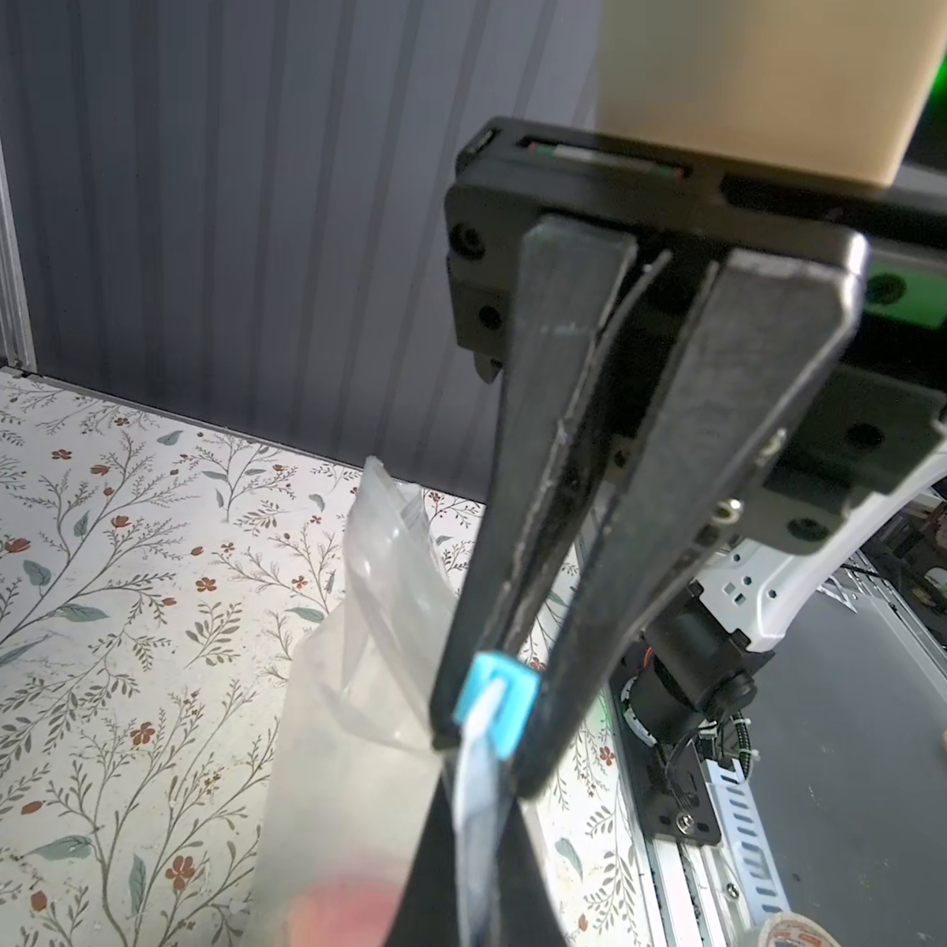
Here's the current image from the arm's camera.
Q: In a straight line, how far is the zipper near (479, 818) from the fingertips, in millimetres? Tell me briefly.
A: Measured from the fingertips, the zipper near (479, 818) is 26 mm away.
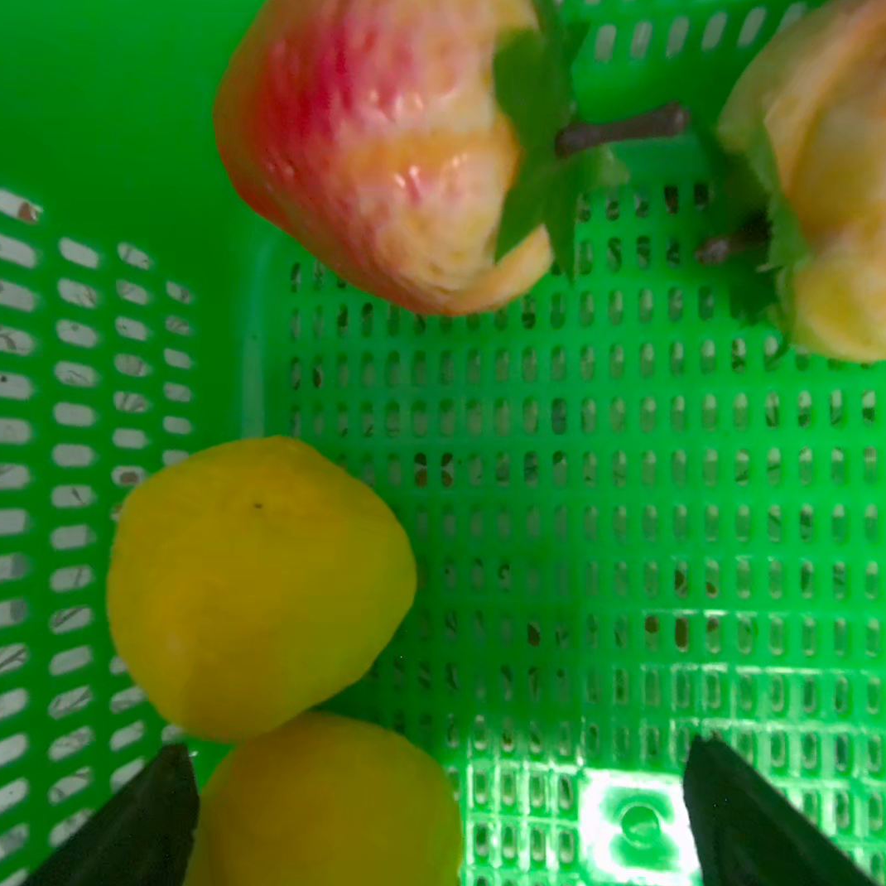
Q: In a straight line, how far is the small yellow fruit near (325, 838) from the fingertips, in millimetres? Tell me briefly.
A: Measured from the fingertips, the small yellow fruit near (325, 838) is 21 mm away.
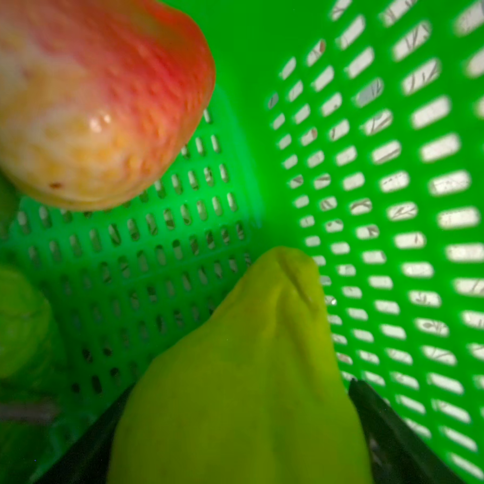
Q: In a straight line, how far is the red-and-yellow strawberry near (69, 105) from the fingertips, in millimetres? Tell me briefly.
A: Measured from the fingertips, the red-and-yellow strawberry near (69, 105) is 93 mm away.
